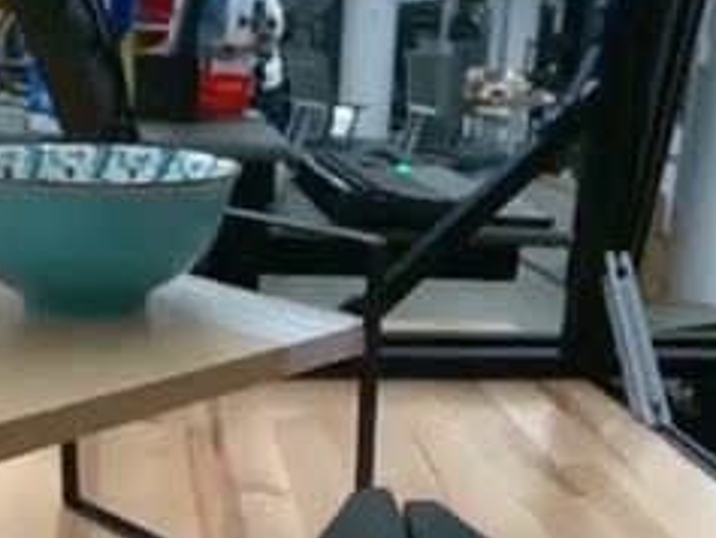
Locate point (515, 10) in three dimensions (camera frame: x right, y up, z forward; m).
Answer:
(0.596, 0.978, 3.885)

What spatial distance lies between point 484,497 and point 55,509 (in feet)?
0.752

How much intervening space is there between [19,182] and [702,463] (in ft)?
1.476

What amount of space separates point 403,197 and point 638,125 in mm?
272

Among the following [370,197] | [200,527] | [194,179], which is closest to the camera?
[194,179]

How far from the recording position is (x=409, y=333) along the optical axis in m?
0.754

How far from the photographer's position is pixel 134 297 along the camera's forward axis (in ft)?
1.221

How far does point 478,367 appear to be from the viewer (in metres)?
0.739

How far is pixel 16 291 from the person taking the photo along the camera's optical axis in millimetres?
364

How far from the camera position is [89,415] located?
0.951ft

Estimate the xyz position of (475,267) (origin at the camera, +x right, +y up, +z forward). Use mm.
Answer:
(100, 0, 853)

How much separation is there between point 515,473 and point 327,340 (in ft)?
0.756

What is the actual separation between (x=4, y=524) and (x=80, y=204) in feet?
0.731

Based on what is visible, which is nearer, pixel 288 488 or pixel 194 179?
pixel 194 179

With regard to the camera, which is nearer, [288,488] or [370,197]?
[288,488]

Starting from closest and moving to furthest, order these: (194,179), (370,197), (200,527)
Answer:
(194,179)
(200,527)
(370,197)

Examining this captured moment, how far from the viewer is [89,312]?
372 millimetres

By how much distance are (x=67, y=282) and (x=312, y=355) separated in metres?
0.094

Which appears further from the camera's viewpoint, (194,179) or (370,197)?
(370,197)

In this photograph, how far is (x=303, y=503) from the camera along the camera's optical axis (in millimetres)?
527

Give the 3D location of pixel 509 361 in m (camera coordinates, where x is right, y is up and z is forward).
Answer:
(0.113, -0.071, 0.739)

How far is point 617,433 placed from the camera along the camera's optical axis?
62.8 cm

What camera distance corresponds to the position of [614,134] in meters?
0.717
